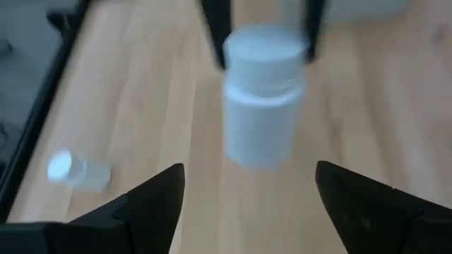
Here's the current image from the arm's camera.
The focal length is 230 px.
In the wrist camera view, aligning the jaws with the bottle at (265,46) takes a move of 0 in right and 2 in up.
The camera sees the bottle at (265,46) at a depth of 4 in.
